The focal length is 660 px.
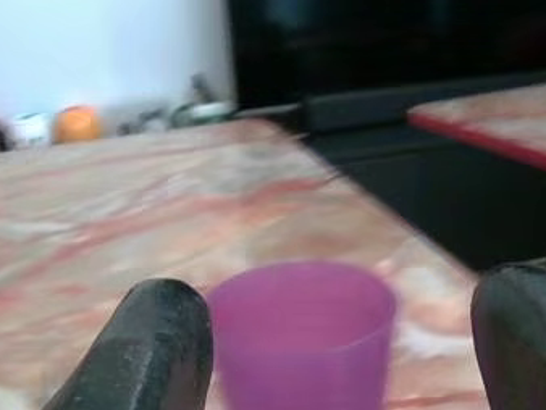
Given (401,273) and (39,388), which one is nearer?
(39,388)

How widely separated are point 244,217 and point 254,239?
58mm

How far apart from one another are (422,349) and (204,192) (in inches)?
14.10

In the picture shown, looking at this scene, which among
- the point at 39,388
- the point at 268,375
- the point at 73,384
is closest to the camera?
the point at 73,384

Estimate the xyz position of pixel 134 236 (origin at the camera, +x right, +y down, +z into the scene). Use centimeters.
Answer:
(-11.5, 2.8, 55.5)

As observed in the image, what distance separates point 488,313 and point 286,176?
0.60 meters

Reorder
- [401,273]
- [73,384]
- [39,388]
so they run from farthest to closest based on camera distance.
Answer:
[401,273], [39,388], [73,384]

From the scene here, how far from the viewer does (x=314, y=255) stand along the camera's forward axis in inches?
19.04

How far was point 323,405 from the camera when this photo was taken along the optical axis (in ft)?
0.69

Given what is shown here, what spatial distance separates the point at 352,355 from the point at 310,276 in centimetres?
6.0

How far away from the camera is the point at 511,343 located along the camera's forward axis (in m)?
0.09

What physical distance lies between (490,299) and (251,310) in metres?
0.16

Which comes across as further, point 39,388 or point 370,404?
point 39,388

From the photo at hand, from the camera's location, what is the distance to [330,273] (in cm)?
26.0

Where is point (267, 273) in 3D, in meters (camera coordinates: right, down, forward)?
(-0.002, 0.028, 0.260)

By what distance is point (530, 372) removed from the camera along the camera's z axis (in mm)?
79

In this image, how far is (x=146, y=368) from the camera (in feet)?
0.23

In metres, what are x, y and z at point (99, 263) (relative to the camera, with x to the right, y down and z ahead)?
(-0.133, 0.047, 0.507)

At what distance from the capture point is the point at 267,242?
51.7 centimetres

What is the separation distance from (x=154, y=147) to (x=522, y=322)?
2.680 ft

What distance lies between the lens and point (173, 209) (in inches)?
24.32

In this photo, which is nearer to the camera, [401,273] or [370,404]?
[370,404]

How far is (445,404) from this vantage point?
11.78 inches
